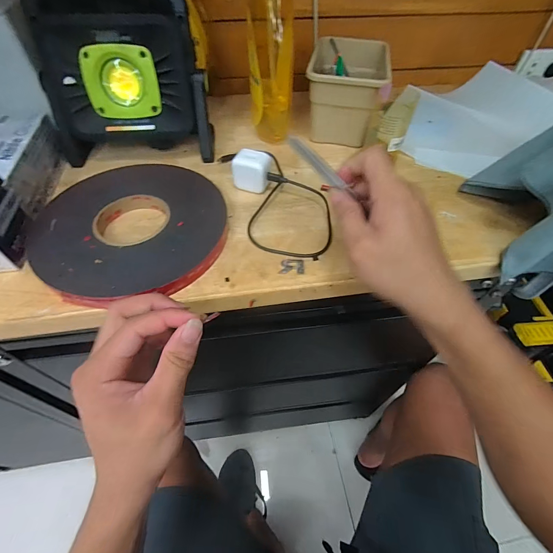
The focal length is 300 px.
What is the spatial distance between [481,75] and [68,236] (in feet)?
2.520

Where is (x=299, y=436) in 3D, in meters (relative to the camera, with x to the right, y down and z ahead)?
(0.075, 0.523, 0.985)

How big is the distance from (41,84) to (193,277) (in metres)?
0.329

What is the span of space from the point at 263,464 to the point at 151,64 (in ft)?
3.366

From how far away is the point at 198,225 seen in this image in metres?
0.338

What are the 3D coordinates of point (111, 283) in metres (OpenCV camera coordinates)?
(-0.160, 0.007, 0.293)

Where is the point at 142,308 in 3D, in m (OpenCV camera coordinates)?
(-0.103, 0.025, 0.232)

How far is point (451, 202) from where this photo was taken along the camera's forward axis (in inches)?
15.80

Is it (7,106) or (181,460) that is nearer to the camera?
(7,106)

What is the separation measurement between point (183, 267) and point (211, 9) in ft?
1.548

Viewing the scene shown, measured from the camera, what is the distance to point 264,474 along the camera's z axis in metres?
0.922

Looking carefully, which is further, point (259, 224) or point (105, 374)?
point (259, 224)

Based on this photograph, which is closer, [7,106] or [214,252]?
[214,252]

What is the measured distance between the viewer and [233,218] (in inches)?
14.59

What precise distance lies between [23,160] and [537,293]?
0.632 m

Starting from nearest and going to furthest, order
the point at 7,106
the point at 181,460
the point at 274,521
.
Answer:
the point at 7,106 → the point at 181,460 → the point at 274,521

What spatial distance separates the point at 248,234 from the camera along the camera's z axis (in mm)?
353

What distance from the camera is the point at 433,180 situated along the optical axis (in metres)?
0.421

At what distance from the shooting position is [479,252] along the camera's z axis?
34.6 cm

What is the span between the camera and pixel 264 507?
2.856 ft

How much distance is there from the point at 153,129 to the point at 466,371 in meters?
0.447

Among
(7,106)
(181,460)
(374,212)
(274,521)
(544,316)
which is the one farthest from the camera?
(544,316)

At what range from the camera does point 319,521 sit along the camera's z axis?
2.772 feet
